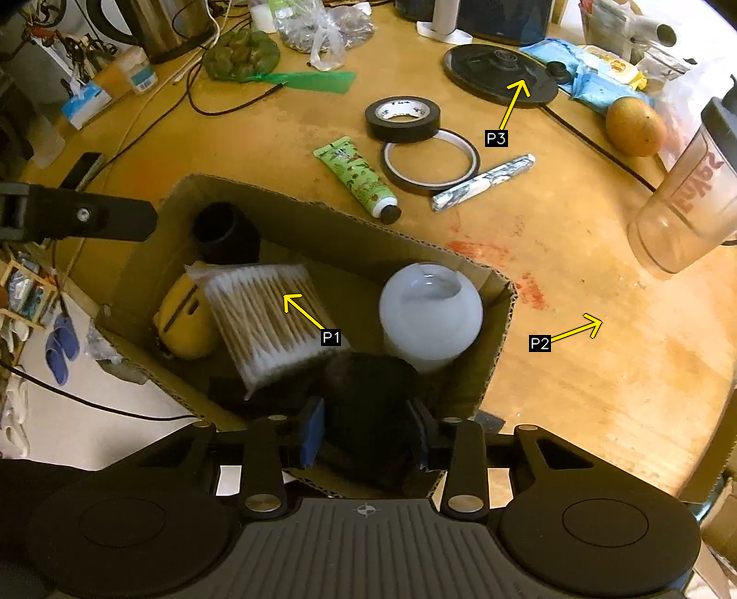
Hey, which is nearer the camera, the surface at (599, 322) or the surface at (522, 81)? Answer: the surface at (599, 322)
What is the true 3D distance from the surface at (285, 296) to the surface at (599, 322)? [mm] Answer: ~242mm
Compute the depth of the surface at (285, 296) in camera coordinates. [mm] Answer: ~215mm
